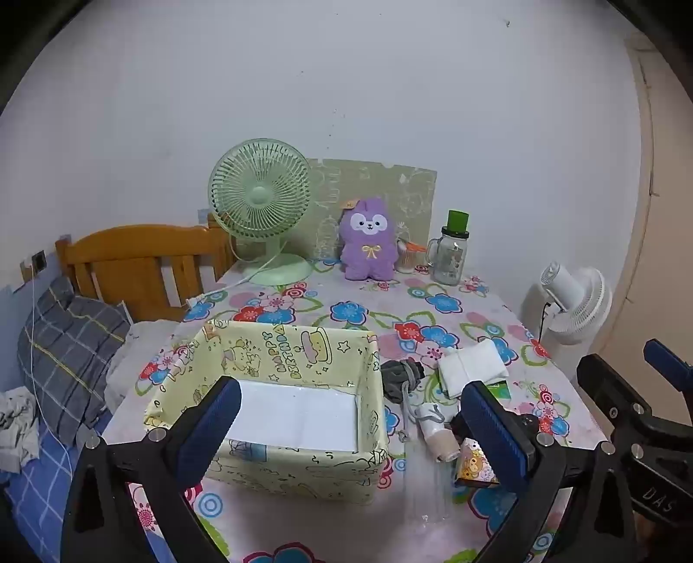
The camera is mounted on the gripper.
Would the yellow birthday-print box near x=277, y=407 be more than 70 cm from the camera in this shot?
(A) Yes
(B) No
B
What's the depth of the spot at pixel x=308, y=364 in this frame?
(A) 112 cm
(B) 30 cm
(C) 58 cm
B
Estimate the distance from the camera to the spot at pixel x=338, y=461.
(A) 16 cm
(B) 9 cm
A
